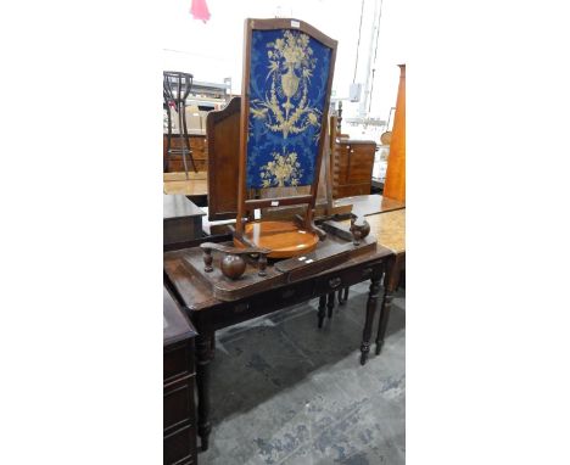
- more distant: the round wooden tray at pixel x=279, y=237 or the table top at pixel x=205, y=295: round wooden tray
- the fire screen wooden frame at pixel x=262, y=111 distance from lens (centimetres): 168.8
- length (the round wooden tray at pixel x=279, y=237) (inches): 15.6
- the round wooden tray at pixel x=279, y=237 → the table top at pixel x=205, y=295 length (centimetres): 51.4
